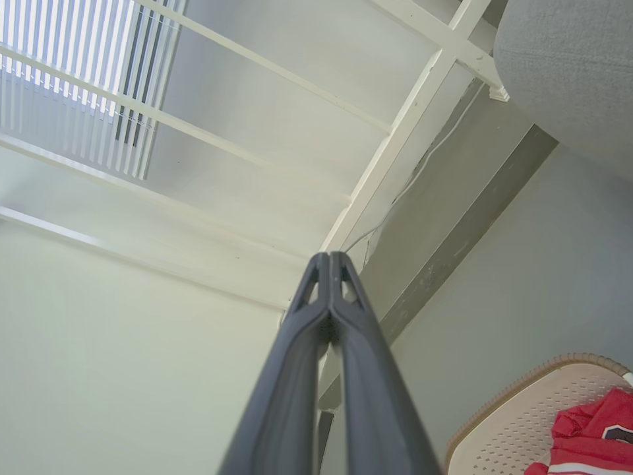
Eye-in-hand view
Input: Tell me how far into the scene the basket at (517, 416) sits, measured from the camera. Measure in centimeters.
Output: 38.2 cm
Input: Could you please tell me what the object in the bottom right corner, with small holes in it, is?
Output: A beige basket
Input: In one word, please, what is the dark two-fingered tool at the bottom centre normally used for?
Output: Gripping
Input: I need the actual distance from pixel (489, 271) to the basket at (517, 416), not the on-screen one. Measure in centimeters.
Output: 31.9 cm
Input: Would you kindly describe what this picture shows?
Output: A tilted view of a room shows a dark gripper in front of a pale wall and white frame, with a rounded grey fabric object at the upper right and a basket holding red cloth at the lower right.
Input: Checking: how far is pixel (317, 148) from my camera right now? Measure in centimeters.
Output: 96.9 cm
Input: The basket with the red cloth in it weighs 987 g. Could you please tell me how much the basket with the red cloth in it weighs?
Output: It weighs 987 g.
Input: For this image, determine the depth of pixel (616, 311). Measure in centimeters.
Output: 41.8 cm
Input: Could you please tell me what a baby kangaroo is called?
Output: A joey
